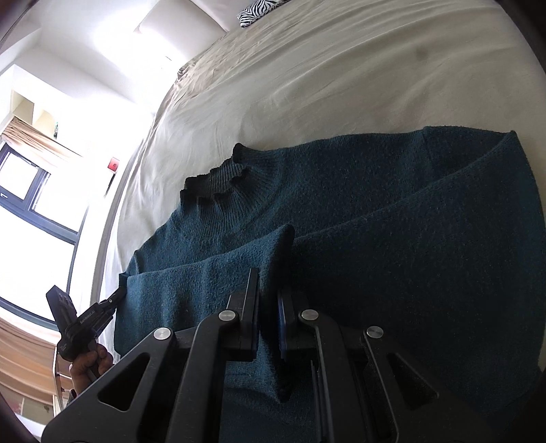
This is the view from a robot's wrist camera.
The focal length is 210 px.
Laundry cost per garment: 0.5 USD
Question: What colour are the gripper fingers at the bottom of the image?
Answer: The gripper fingers are black.

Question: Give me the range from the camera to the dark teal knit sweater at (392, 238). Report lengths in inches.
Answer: approx. 4.3 inches

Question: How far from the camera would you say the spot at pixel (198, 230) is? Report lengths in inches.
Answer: approx. 8.6 inches

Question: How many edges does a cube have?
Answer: A cube has 12 edges.

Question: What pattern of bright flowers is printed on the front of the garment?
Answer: There are no flowers on the garment; it is a plain, solid colour.

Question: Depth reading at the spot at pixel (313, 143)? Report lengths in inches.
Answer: approx. 6.6 inches

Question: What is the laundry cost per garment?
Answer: 0.5 USD

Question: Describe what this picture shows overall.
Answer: A piece of knitted clothing lies partly folded on a wide, pale, lightly wrinkled surface. Black gripper fingers reach in from the bottom edge, and another gripper is at the left edge. A bright window is visible in the background on the left.

